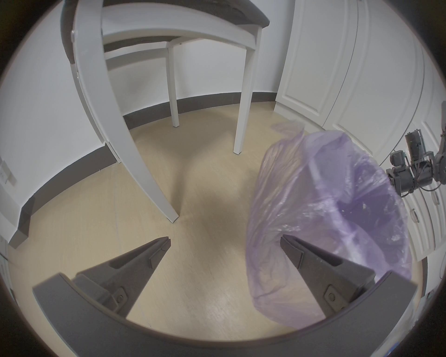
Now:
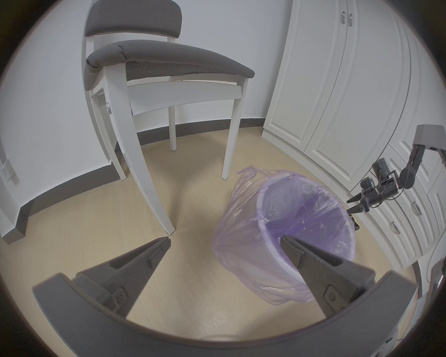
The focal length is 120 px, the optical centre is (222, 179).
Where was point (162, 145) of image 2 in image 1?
[163, 123]
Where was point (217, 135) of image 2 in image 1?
[225, 110]
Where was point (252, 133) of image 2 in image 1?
[264, 108]
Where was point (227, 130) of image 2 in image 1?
[236, 102]
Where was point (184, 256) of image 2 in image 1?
[191, 249]
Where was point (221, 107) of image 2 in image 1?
[228, 77]
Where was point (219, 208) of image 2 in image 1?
[233, 187]
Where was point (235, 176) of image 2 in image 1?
[249, 151]
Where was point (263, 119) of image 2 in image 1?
[274, 93]
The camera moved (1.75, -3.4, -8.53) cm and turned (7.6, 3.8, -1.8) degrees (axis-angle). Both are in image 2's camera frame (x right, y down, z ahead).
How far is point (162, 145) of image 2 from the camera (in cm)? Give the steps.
Same point in image 1: (163, 123)
Lens distortion: too large to triangulate
Depth by eye ≈ 71.0 cm
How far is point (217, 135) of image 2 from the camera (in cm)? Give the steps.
Same point in image 1: (225, 110)
Lens distortion: too large to triangulate
Depth by eye ≈ 89.4 cm
